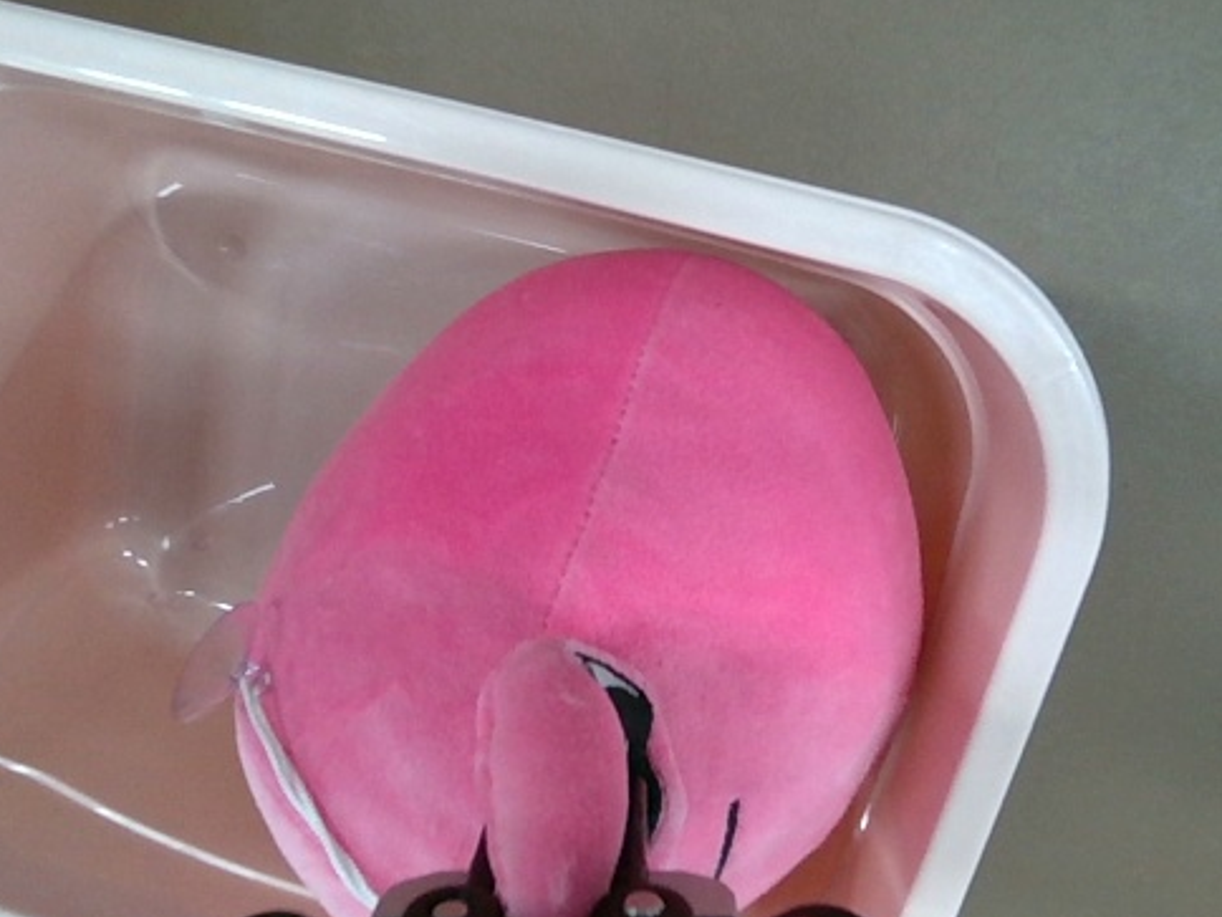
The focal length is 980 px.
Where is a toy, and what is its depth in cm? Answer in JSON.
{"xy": [609, 544], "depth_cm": 17.7}
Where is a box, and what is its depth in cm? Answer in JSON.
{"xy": [132, 266], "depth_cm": 34.6}
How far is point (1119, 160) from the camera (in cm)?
30.5
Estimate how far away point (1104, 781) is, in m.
0.359
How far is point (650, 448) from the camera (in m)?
0.190
